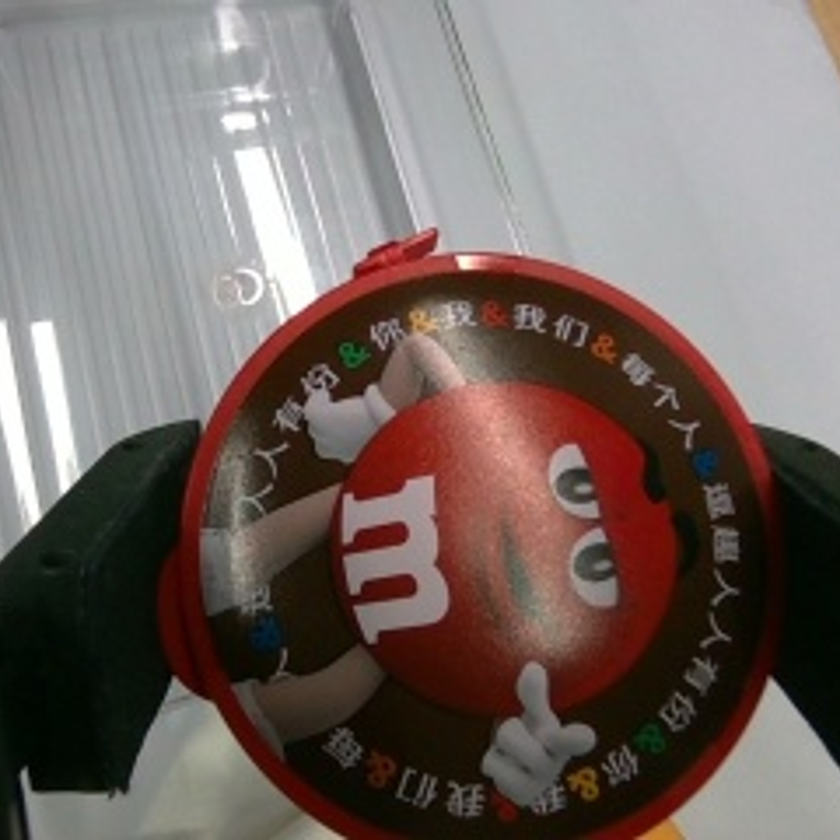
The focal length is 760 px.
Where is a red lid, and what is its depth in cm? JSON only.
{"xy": [481, 575], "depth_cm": 8.0}
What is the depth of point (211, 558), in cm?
8.0
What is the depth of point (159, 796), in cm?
23.4
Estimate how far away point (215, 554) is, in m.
0.08
